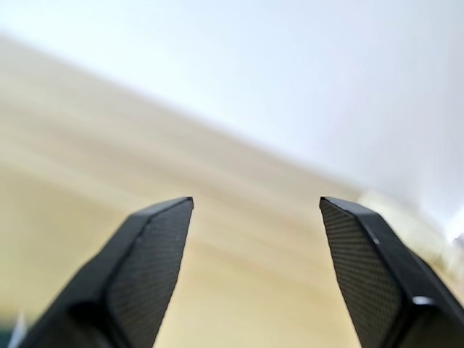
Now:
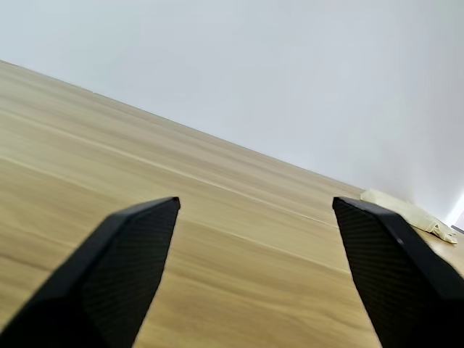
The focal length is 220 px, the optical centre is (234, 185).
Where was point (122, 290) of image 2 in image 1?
on the gripper
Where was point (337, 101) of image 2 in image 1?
[346, 93]
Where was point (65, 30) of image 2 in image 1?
out of view
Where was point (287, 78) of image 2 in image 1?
[284, 61]
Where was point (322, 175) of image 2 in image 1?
[322, 181]
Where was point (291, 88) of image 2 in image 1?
[289, 74]
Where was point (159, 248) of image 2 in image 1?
on the gripper
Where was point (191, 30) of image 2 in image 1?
out of view
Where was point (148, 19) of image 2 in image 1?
out of view
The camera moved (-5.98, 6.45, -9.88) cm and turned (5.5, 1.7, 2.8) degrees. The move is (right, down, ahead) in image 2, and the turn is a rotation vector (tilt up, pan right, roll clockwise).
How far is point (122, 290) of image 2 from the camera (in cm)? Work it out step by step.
In image 1: it moves with the camera, so can't triangulate
Estimated depth ≈ 6.0 cm
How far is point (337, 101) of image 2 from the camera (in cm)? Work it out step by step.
In image 1: (346, 93)
Lens distortion: small
With the camera's turn undone = (346, 93) rotated by (-5.5, -1.7, -2.8) degrees = (330, 113)
Parallax in y = 113 - 101 = 12 px
Pixels from centre = 113 - 185 = -72 px
Depth = (focal length · move down - pixels from centre · move ahead) / parallax = (220 · 6.45 - (-72) · (-9.88)) / 12 = (1419 - 711.36) / 12 = 707.64 / 12 = 59.0 cm
